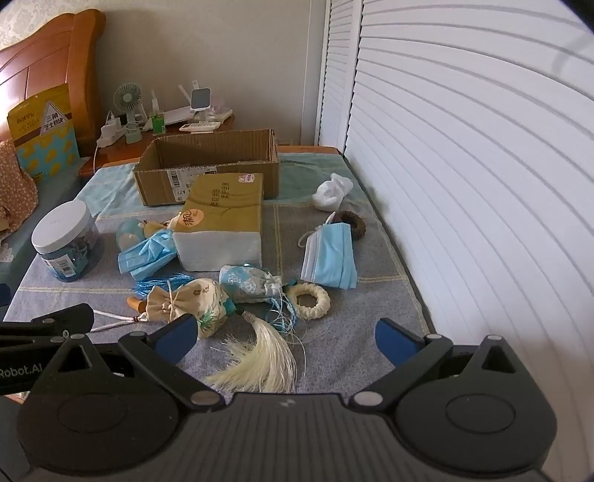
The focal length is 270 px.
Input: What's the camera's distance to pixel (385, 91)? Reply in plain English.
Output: In this image, the depth of pixel (385, 91) is roughly 35.6 cm.
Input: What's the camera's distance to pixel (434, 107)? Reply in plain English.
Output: In this image, the depth of pixel (434, 107) is roughly 24.5 cm.
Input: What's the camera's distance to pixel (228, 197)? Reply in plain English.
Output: In this image, the depth of pixel (228, 197) is roughly 32.0 cm.
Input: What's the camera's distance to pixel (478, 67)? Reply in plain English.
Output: In this image, the depth of pixel (478, 67) is roughly 16.0 cm.
